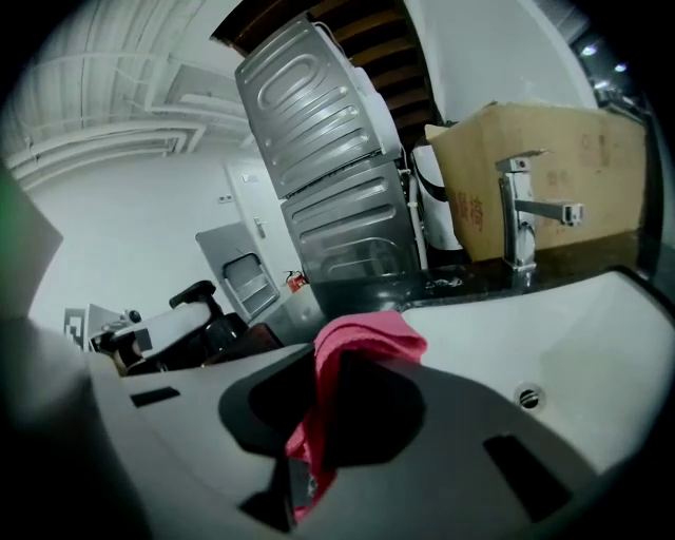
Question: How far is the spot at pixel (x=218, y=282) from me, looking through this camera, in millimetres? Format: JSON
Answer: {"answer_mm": 1489}

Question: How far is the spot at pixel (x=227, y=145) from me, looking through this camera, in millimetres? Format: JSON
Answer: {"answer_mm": 1830}

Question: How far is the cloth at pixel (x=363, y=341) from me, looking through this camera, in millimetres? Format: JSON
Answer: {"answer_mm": 89}

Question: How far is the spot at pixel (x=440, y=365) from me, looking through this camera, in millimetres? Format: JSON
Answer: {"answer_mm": 130}

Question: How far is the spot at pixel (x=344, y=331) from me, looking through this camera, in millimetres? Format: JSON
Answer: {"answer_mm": 95}

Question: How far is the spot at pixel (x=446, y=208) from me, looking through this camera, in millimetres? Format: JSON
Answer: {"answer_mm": 859}

